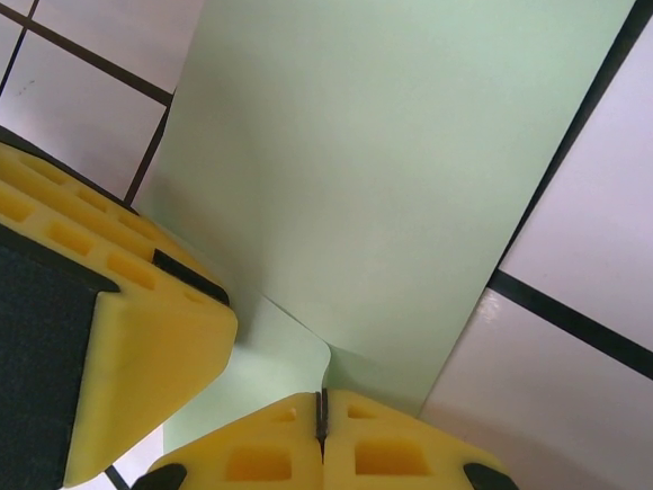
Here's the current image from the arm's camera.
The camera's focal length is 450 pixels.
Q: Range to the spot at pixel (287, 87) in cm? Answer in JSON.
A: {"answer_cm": 11.2}
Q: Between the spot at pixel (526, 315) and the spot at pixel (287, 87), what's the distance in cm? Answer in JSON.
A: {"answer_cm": 7.7}
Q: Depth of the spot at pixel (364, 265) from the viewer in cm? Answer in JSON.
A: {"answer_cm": 9.7}
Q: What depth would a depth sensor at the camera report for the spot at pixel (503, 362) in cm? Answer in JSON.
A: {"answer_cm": 8.2}
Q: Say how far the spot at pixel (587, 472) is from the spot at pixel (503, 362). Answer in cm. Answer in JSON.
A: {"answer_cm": 2.1}
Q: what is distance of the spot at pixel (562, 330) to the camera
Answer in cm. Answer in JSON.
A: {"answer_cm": 7.8}
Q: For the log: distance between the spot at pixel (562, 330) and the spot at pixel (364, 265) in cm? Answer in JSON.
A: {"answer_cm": 3.9}
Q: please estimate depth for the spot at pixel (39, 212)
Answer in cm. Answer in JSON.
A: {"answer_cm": 7.6}
